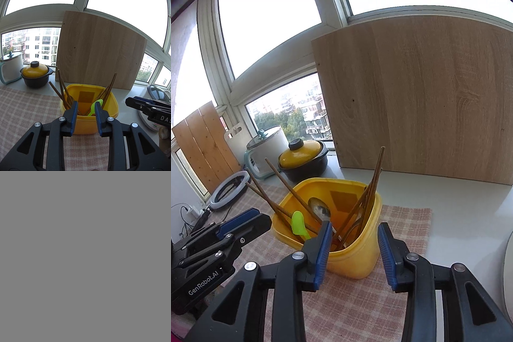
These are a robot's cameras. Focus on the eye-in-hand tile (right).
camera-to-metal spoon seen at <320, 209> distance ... 273 millimetres
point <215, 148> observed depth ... 651 millimetres
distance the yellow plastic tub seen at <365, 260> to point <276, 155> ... 526 millimetres
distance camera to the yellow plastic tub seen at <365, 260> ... 191 millimetres
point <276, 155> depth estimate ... 594 millimetres
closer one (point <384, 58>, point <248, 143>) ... point <384, 58>
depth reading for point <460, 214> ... 270 millimetres
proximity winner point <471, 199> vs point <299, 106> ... point <471, 199>
